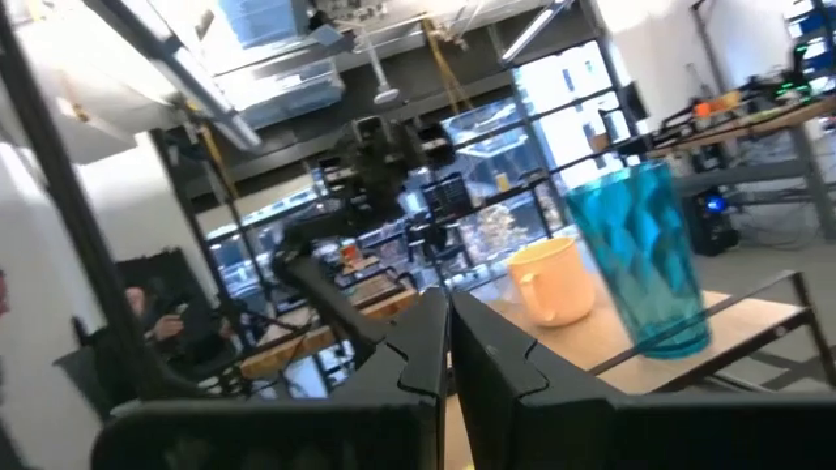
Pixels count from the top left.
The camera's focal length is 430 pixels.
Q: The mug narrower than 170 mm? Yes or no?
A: Yes.
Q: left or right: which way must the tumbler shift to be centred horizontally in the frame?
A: left
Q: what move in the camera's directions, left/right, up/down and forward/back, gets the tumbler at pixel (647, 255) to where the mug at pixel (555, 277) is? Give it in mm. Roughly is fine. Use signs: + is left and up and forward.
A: [25, -32, 146]
